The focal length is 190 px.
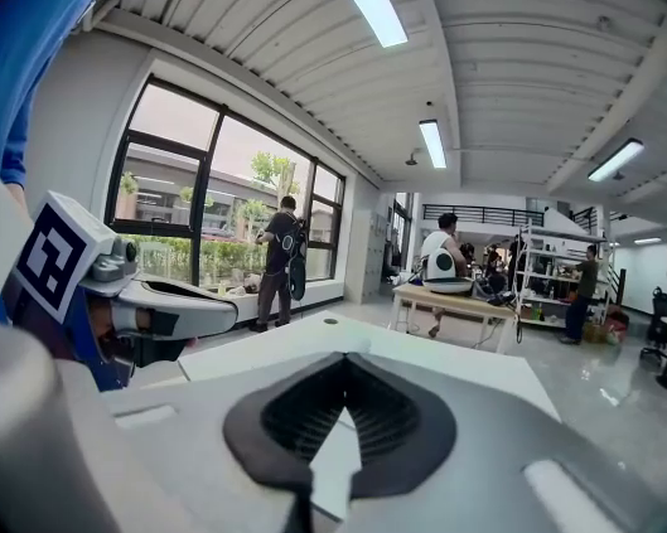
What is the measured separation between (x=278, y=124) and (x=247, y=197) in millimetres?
1053

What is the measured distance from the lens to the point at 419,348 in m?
0.552

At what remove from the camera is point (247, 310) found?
2.174m

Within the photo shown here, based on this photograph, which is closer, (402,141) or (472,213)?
(402,141)

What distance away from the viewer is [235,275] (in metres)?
2.362

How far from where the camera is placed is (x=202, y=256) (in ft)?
6.490

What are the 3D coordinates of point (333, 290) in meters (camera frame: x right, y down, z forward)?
(-0.002, 0.457, 3.601)

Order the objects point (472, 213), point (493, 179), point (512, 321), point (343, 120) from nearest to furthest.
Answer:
point (512, 321) → point (343, 120) → point (493, 179) → point (472, 213)

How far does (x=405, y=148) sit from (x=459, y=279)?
97.44 inches

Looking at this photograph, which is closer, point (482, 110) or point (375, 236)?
point (482, 110)

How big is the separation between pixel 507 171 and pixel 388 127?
2515 millimetres

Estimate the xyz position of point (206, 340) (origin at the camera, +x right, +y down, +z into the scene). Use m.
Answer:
(-1.345, 0.785, 1.756)

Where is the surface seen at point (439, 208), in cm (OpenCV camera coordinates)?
(358.4, -196.9, 574.3)

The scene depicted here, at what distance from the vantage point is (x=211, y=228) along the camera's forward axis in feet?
6.620

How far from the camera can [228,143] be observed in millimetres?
1934

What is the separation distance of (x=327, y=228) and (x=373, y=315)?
1.863 m

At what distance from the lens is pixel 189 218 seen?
1.769 meters

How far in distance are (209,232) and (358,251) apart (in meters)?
2.525

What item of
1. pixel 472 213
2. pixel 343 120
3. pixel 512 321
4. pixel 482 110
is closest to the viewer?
pixel 512 321

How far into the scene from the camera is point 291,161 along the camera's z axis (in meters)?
2.775

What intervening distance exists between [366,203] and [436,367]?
13.412 feet

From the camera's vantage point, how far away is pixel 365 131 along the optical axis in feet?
8.233

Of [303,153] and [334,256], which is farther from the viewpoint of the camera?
[334,256]
